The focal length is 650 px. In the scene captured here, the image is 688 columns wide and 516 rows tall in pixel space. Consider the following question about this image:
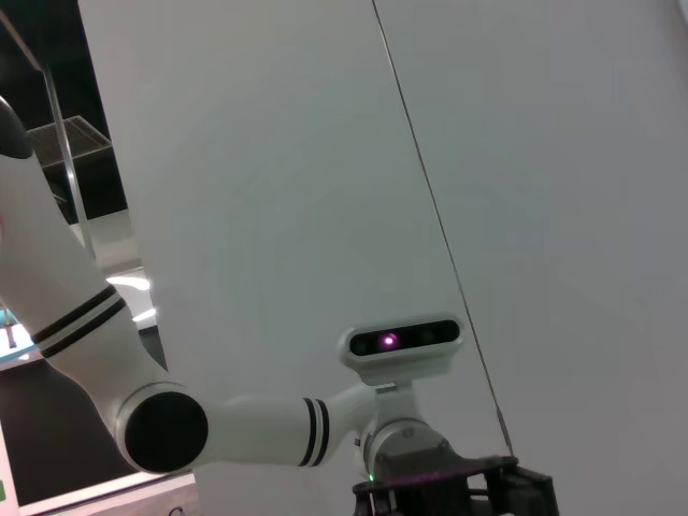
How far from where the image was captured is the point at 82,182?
12.111 ft

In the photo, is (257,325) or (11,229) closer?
(11,229)

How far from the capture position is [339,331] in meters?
0.801

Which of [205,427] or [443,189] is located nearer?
[205,427]

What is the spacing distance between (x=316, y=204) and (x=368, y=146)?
101 millimetres

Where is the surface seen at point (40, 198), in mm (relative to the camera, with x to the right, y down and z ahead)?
(-224, -44, 473)

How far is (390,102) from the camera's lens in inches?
33.31

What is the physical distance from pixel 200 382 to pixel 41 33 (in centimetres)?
255.6

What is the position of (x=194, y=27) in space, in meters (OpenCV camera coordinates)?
(-0.207, -0.306, 0.864)

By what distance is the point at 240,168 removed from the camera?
834 millimetres

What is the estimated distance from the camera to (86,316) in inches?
18.79

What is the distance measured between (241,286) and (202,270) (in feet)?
0.173

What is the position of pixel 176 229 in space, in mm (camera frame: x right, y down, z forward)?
(-220, -38, 823)

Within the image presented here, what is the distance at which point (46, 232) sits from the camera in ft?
1.541

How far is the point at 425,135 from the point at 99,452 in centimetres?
469.3

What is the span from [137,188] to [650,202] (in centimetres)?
64.3

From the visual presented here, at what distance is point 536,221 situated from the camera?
81.6 cm

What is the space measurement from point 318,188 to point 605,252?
36.5cm

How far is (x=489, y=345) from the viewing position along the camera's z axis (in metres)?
0.796

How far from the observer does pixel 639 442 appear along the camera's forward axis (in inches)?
30.38

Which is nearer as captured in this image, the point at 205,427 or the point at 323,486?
the point at 205,427
